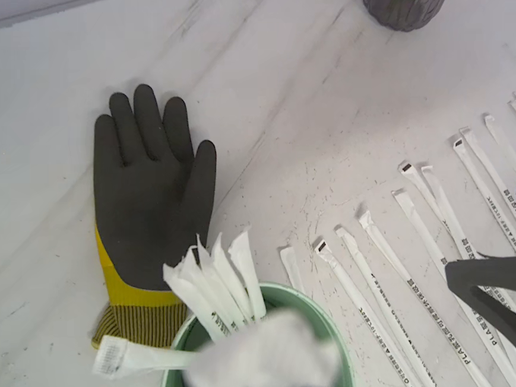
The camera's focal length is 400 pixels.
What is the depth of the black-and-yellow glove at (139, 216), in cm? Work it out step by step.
Real size: about 10.3 cm
Opposite edges: (95, 216), (210, 217)
Apparent size = sqrt((210 - 95)^2 + (217 - 216)^2) = 115 px
Distance = focal length * real size / apparent size = 400 * 10.3 / 115 = 35.8 cm
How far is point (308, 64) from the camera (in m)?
0.478
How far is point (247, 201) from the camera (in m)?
0.410
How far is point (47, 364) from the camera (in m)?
0.335
